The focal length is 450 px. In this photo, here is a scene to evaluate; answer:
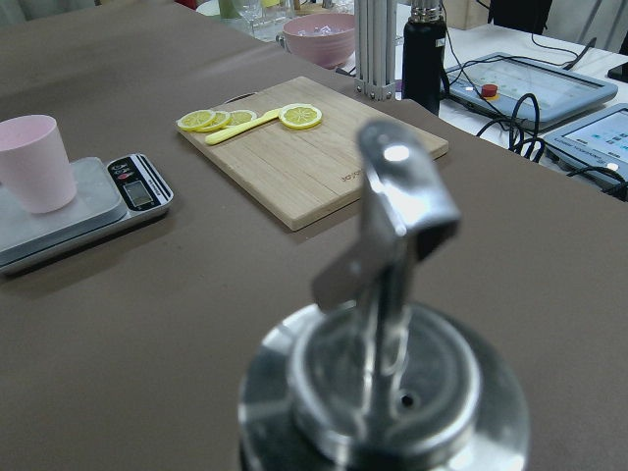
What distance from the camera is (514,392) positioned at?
0.573 ft

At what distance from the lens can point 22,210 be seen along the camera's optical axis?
1.608 feet

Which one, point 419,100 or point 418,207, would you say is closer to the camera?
point 418,207

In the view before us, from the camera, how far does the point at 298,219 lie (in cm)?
47.7

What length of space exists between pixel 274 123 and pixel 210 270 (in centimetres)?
28.3

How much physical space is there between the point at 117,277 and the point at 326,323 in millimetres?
352

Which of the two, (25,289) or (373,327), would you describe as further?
(25,289)

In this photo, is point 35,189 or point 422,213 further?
point 35,189

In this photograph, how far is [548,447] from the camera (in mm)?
292

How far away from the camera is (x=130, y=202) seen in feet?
1.694

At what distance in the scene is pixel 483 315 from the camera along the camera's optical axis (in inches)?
14.87

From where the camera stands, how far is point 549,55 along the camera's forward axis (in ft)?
3.479

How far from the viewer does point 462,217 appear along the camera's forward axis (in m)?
0.478

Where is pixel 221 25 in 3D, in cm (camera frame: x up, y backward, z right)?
(52.9, -114.7, -23.8)

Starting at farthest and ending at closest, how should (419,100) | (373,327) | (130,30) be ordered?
(130,30) → (419,100) → (373,327)

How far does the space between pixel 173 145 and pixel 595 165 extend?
607 mm

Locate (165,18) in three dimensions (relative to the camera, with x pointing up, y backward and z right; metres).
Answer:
(0.598, -1.254, -0.415)

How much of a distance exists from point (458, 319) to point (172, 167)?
1.393 ft

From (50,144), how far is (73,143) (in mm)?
282

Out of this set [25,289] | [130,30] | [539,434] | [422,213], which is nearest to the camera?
[422,213]

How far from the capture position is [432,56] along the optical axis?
753mm

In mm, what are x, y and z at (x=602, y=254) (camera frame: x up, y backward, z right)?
(-19, -419, 266)

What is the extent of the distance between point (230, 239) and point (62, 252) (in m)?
0.178
